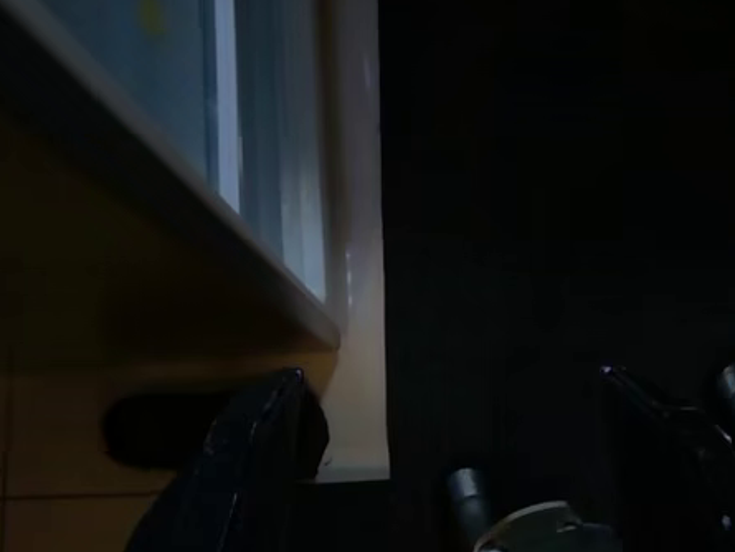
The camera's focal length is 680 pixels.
I need to know which of the point at [350, 83] and the point at [453, 432] is farther from the camera.
Answer:
the point at [350, 83]
I'm checking: the point at [509, 380] further than 1000 mm from the camera?
Answer:
no
Estimate the real-world distance between the point at [602, 329] and the point at [350, 83].
Answer:
~417 mm
